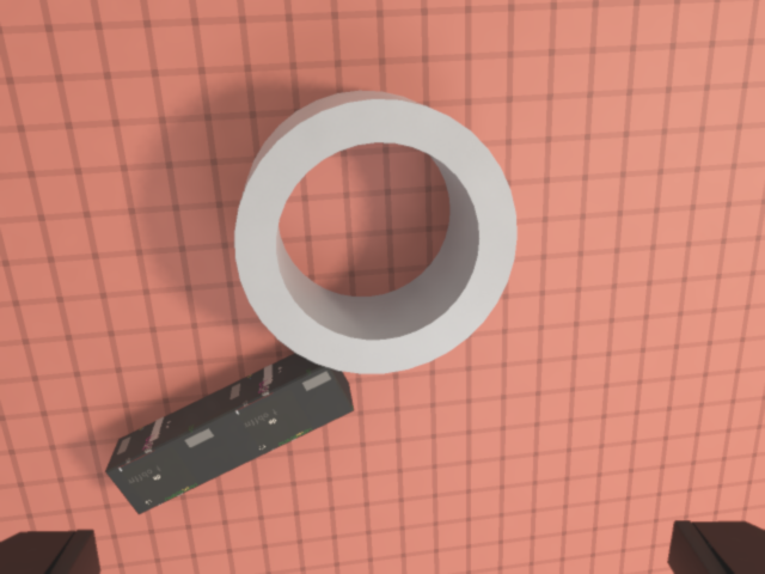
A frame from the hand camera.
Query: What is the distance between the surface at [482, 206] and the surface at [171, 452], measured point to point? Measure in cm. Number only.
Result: 16.8
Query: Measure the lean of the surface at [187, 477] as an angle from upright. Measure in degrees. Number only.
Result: 90
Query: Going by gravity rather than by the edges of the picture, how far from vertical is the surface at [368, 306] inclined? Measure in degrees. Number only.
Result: 0
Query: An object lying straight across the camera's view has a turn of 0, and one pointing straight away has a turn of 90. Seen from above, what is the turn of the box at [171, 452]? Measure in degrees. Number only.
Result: 25
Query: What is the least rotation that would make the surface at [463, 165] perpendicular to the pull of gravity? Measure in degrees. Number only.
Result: 0
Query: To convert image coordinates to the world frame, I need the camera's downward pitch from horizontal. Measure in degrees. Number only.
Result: 69
